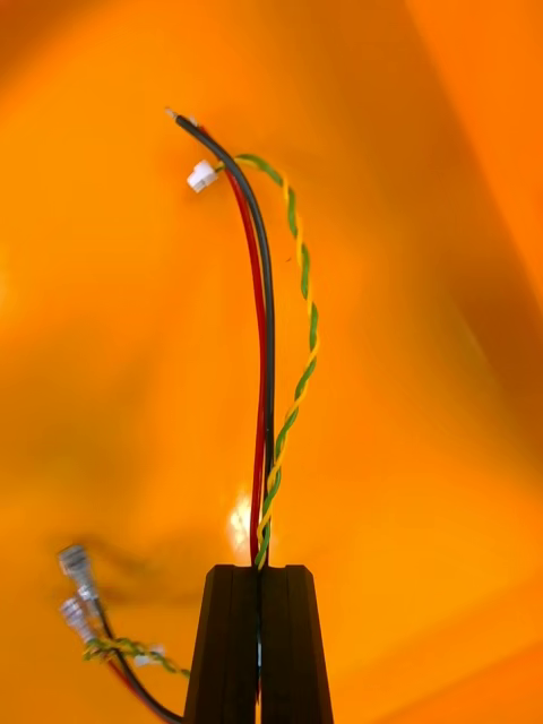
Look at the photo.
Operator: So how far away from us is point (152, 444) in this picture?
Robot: 12.6cm
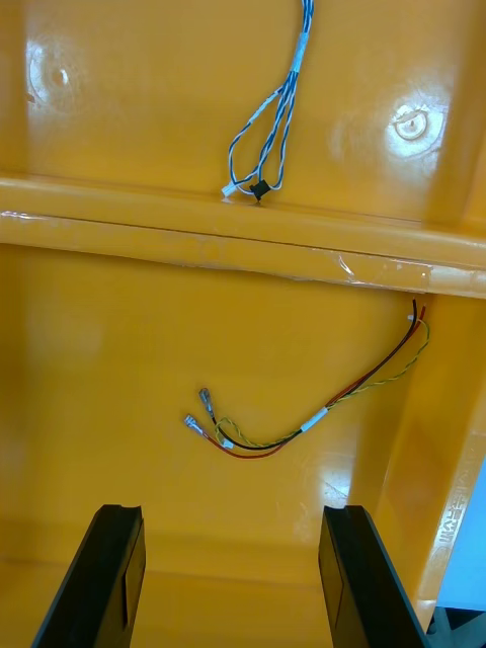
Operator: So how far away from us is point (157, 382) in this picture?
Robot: 28.5cm
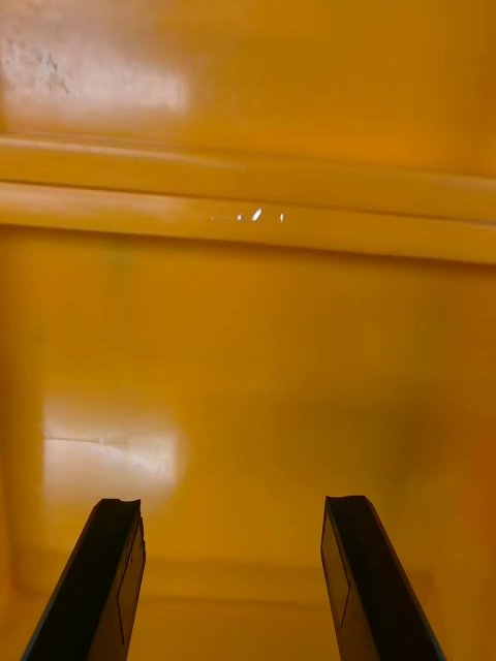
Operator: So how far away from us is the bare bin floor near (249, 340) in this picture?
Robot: 23.1cm
